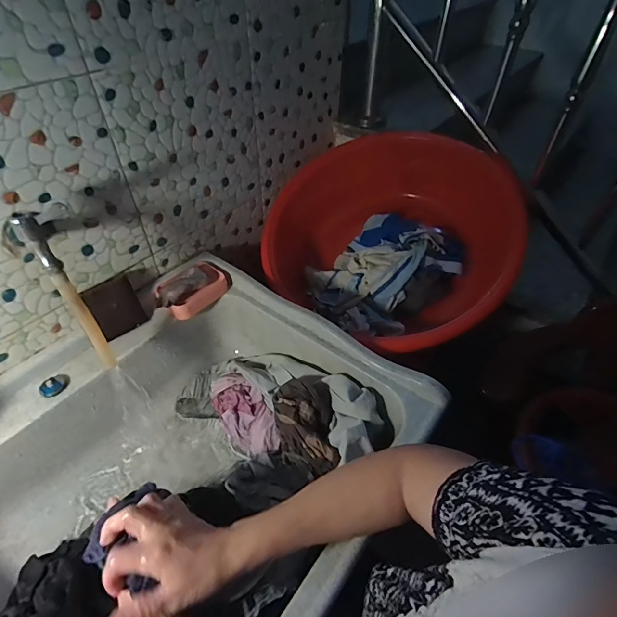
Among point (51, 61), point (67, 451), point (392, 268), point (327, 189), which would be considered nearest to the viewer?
point (51, 61)

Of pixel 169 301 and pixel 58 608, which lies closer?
pixel 58 608

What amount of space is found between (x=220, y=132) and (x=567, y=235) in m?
0.768

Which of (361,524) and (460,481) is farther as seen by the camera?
(361,524)

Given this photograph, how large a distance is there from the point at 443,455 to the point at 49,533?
0.649 metres

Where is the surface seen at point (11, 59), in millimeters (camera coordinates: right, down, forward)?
(-340, -285, 429)

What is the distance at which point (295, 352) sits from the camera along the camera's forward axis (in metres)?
0.728

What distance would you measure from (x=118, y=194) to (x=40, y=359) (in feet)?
0.972

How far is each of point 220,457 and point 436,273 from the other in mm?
580

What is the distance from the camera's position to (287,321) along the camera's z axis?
0.702 metres

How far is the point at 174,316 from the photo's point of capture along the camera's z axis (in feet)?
2.314

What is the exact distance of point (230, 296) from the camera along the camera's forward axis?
758 millimetres

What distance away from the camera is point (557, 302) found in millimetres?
1010

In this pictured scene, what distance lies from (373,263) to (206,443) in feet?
1.673

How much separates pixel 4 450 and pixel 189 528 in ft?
1.136

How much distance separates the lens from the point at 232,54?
65.6 centimetres

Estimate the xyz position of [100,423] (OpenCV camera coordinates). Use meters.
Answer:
(-0.365, 0.201, 0.656)

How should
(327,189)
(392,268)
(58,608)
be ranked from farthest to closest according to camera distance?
(327,189) > (392,268) > (58,608)

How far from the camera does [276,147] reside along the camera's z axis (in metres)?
0.850

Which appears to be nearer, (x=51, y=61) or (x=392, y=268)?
(x=51, y=61)

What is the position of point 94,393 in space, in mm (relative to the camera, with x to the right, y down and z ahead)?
(-360, 143, 628)

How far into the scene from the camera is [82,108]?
0.509 meters

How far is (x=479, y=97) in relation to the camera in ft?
3.667
